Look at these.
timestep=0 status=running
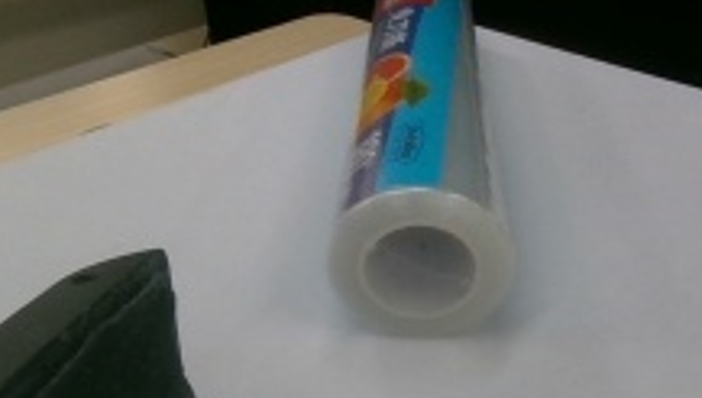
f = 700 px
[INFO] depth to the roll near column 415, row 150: 8.8 in
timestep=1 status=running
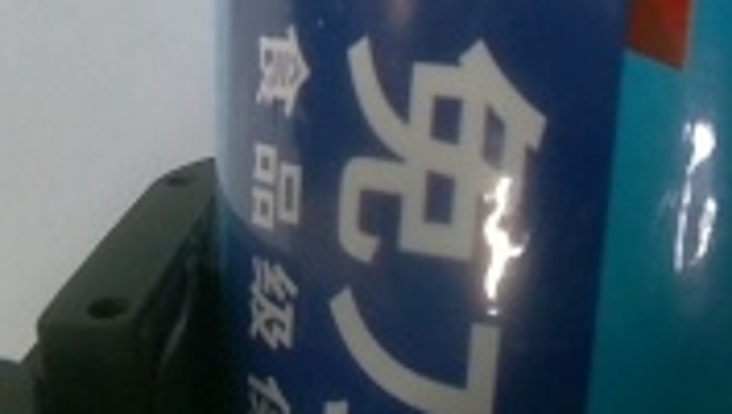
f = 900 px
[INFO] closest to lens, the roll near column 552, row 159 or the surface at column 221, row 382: the roll near column 552, row 159
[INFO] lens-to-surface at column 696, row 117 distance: 2.3 in
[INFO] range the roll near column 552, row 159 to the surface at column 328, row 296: 0.8 in
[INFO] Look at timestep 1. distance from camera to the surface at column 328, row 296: 2.6 in
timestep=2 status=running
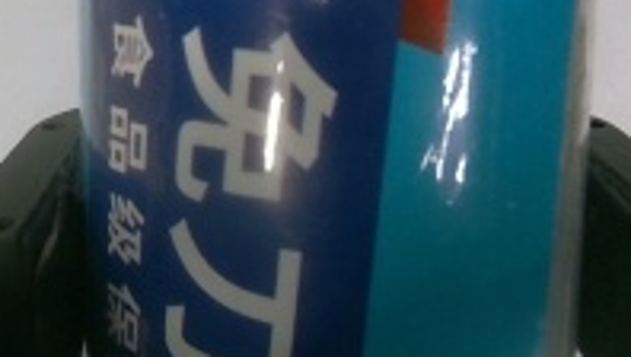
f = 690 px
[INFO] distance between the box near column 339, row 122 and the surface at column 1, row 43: 7.3 in
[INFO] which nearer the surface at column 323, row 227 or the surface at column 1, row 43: the surface at column 323, row 227
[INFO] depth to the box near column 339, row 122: 2.3 in
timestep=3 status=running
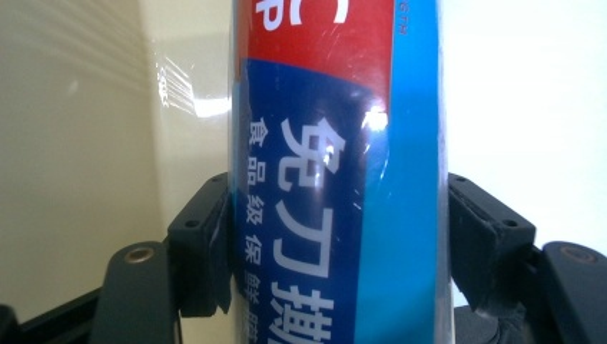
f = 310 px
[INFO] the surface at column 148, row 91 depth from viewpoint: 9.2 in
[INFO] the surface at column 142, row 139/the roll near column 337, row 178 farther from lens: the surface at column 142, row 139
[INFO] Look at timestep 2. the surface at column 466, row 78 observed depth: 2.4 in
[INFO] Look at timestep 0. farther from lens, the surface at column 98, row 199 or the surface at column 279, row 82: the surface at column 279, row 82
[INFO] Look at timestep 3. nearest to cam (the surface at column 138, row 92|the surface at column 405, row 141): the surface at column 405, row 141
